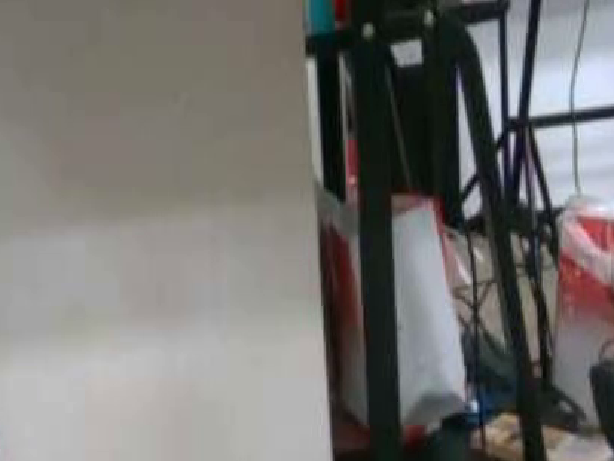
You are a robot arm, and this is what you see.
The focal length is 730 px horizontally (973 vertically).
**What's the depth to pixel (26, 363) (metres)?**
0.795 metres

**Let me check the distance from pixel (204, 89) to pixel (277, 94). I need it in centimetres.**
7.7 centimetres

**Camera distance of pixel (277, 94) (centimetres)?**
79.1 centimetres

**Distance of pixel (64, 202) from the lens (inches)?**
30.6 inches

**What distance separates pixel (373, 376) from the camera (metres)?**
0.968 metres

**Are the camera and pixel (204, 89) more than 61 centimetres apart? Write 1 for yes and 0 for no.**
1

